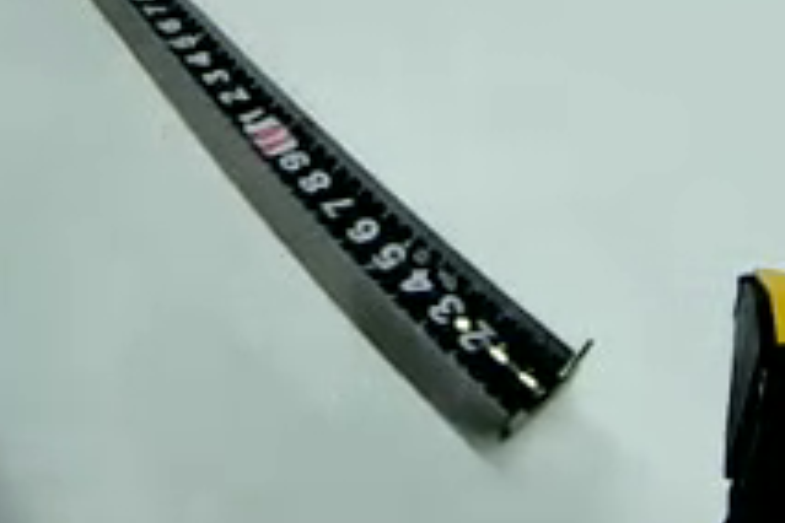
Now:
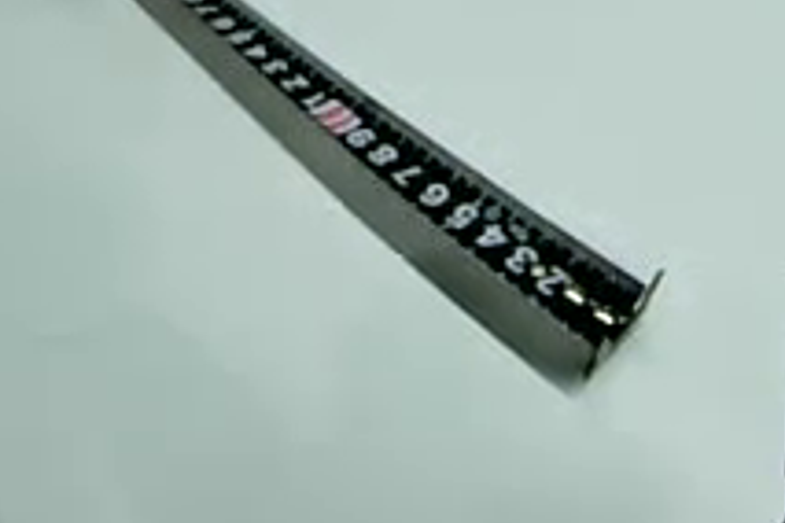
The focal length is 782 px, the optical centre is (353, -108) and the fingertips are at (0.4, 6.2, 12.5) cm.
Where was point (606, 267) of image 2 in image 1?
[534, 327]
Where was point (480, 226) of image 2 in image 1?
[407, 269]
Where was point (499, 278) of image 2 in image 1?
[419, 329]
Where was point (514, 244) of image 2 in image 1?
[440, 293]
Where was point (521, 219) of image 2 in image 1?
[450, 265]
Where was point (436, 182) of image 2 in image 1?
[367, 217]
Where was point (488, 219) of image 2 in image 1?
[416, 262]
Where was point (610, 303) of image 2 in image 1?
[535, 366]
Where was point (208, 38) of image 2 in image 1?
[152, 41]
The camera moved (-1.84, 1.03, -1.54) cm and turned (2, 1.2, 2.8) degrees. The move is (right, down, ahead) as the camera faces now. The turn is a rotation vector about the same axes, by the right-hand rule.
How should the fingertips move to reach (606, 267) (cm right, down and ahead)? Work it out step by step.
Same point in image 1: (534, 327)
Lens distortion: too large to triangulate
Depth ≈ 16.6 cm
Right of the camera ≈ 6.1 cm
Down from the camera ≈ 9.0 cm
From the fingertips = (right, down, depth) - fingertips = (6.1, 9.0, 16.6) - (0.4, 6.2, 12.5) = (5.7, 2.8, 4.1) cm
Would the fingertips close on that exact spot? no
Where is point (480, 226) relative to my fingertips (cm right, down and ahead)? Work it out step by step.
Same point in image 1: (407, 269)
Lens distortion: significant, but it mostly cancels in the depth
Without the rotation = (407, 269) rotated by (-2, -1.2, -2.8) degrees = (411, 300)
Parallax in y = 300 - 226 = 74 px
Pixels from centre = 300 - (-108) = 408 px
Depth = (focal length × move down - pixels from centre × move ahead) / parallax = (782 × 1.03 - 408 × (-1.54)) / 74 = (805.46 - (-628.32)) / 74 = 1433.78 / 74 = 19.4 cm
Right of the camera ≈ 3.4 cm
Down from the camera ≈ 8.9 cm
From the fingertips = (right, down, depth) - fingertips = (3.4, 8.9, 19.4) - (0.4, 6.2, 12.5) = (3.0, 2.7, 6.9) cm
Would the fingertips close on that exact spot? no
